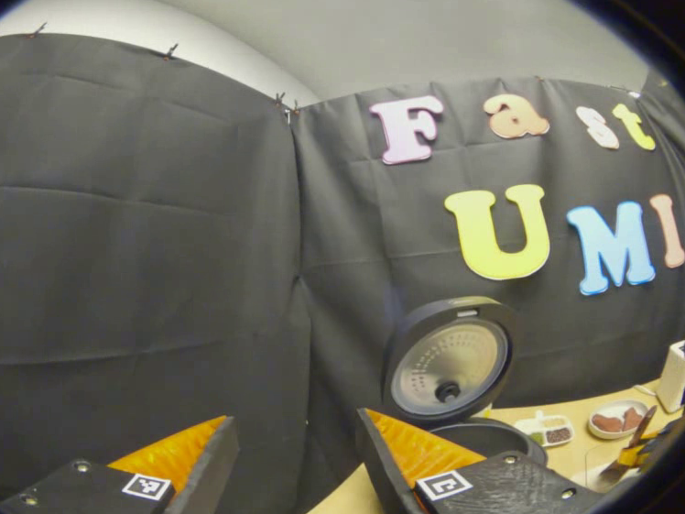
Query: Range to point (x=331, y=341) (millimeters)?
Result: 1002 millimeters
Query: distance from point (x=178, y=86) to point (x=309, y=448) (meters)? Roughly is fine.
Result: 1.62 meters
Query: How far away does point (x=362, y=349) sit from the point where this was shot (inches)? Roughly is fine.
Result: 38 inches
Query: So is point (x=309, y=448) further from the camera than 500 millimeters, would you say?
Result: Yes
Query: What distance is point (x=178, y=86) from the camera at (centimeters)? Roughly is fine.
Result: 74 centimeters
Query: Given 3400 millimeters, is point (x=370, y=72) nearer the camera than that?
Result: Yes
